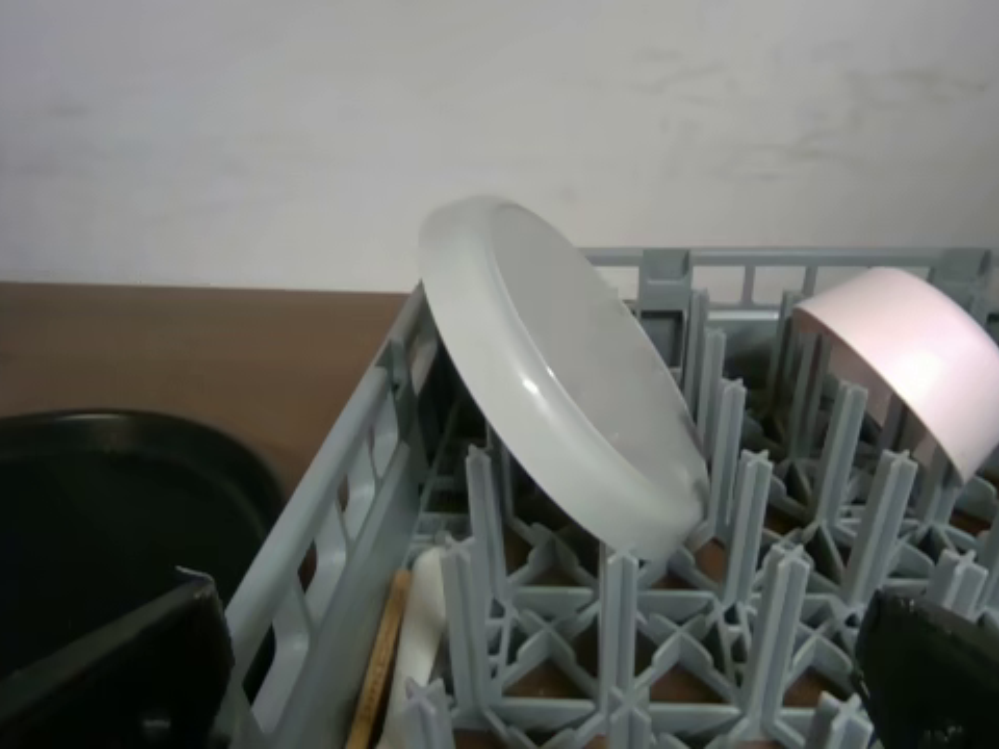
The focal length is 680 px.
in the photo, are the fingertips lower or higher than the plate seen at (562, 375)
lower

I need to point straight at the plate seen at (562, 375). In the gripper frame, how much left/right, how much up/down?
right: 0.6 cm, then down: 3.3 cm

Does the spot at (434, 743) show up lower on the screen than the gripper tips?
yes

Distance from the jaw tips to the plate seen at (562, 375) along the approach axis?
15.5 cm

